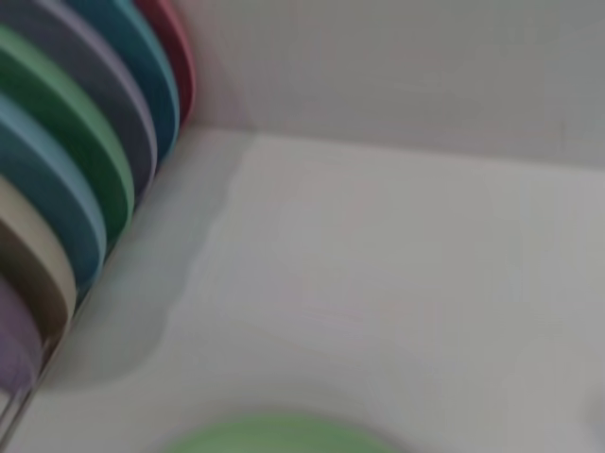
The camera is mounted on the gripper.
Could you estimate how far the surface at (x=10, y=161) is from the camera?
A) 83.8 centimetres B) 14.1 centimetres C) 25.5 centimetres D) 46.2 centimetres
C)

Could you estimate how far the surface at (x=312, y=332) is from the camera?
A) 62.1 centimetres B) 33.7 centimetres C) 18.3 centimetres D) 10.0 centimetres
B)

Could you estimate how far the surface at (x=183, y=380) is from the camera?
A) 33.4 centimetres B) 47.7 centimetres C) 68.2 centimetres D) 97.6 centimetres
A)

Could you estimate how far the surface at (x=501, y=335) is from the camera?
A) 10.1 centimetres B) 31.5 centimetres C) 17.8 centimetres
B)

